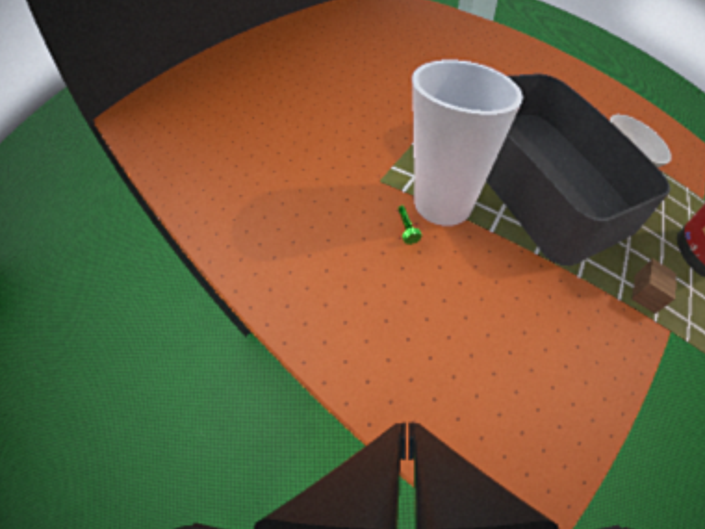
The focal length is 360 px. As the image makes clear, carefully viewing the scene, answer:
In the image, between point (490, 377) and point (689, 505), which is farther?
point (689, 505)

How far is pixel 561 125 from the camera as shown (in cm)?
33.1

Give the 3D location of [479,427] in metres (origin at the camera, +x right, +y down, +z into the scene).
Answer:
(0.076, 0.099, 0.194)

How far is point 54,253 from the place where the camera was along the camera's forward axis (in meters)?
1.478

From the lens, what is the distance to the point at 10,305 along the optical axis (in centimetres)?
134.0

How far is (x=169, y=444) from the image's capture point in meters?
0.981

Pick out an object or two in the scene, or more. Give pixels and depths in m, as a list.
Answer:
- cube (653, 286): 0.206 m
- bowl (644, 138): 0.324 m
- cup (457, 134): 0.193 m
- bolt (410, 234): 0.258 m
- bin (577, 167): 0.307 m

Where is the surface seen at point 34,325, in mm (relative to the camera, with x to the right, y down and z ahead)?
(-1537, 233, 1260)

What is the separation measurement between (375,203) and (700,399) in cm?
154.9

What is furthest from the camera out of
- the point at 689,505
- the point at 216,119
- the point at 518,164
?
the point at 689,505

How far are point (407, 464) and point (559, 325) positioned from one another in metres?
0.144

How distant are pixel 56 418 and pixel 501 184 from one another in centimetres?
165.4

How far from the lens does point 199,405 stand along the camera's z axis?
1049mm

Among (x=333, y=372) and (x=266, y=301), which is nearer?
(x=333, y=372)

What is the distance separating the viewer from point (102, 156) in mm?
1858

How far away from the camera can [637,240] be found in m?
0.260

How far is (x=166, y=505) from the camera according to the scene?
0.871 m

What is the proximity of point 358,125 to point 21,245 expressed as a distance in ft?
7.668
